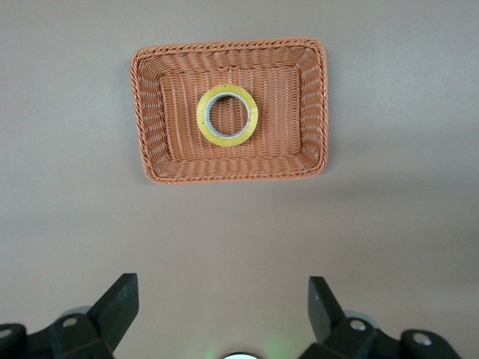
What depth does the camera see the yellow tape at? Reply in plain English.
It's 20.5in away.
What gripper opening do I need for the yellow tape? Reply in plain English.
Probably around 4.3in.
